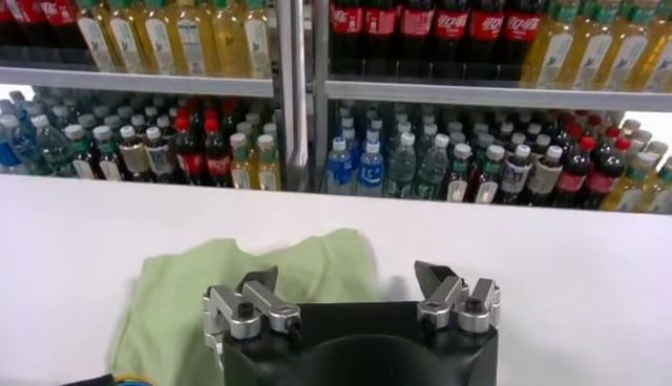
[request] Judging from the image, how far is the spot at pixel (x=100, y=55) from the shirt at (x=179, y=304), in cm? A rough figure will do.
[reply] 82
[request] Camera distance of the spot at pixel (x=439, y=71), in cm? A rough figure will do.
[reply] 76
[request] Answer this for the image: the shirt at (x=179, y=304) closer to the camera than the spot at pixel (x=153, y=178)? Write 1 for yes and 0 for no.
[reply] 1
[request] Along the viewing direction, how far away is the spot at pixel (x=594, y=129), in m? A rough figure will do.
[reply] 0.86
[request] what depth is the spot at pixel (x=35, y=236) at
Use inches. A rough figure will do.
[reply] 10
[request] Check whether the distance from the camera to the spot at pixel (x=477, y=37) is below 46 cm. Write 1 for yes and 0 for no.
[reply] 0
